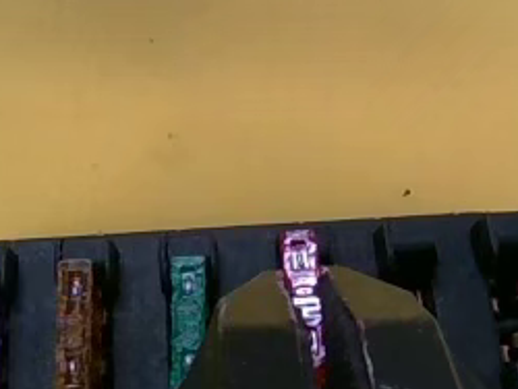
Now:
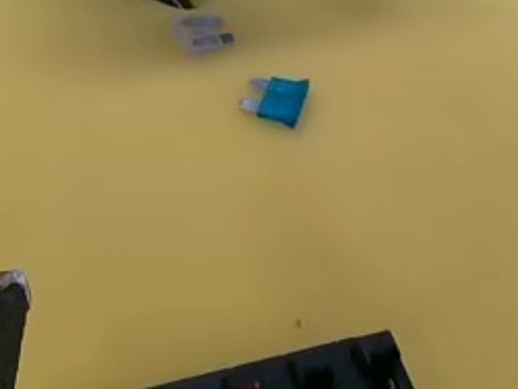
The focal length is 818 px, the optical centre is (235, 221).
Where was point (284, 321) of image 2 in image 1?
[400, 179]
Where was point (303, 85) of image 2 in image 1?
out of view
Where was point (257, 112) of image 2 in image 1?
out of view
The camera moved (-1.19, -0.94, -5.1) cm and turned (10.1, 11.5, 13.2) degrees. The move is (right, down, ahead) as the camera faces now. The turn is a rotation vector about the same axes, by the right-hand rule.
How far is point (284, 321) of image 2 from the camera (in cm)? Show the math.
In image 1: (400, 179)
Lens distortion: small
Without the rotation = (400, 179) rotated by (-10.1, -11.5, -13.2) degrees = (238, 305)
Disparity in x = 238 - 284 = -46 px
Pixels from centre = 238 - 235 = 3 px
Depth = (focal length × move right - pixels from centre × move ahead) / disparity = (818 × (-1.19) - 3 × (-5.1)) / (-46) = (-973.42 - (-15.3)) / (-46) = -958.12 / (-46) = 20.8 cm
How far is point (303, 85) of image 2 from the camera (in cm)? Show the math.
In image 1: out of view, so can't triangulate
Depth by eye ≈ 24.8 cm
